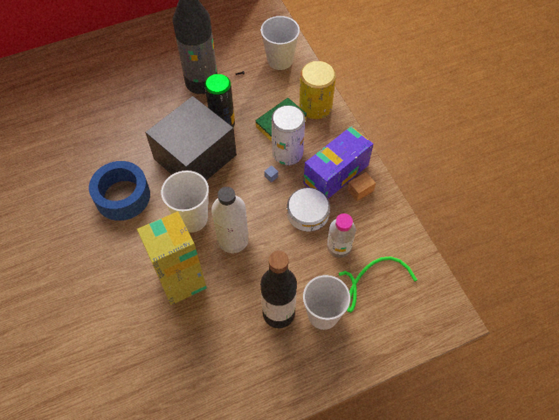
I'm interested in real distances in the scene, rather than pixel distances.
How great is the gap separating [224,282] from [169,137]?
0.994ft

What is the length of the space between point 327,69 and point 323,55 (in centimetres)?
114.5

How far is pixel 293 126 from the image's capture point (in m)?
1.160

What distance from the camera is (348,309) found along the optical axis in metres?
1.098

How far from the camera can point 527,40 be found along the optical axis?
2.386 meters

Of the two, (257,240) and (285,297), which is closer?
(285,297)

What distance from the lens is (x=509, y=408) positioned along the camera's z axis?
1.688m

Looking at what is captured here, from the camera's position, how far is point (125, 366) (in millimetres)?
1054

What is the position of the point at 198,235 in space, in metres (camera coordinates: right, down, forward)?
(-0.159, 0.051, 1.180)

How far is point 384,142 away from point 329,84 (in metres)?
0.950

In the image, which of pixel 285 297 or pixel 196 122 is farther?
pixel 196 122

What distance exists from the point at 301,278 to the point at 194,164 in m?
0.303

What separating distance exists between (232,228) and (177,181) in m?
0.154

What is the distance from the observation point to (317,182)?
118.4 centimetres

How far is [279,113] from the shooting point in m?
1.176

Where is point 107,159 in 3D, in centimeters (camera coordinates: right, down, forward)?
(-36.3, -10.6, 126.9)

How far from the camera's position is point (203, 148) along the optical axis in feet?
3.827

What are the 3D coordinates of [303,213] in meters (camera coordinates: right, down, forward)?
(0.047, 0.008, 1.164)

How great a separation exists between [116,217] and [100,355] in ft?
0.891

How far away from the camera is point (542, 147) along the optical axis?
2.130 m
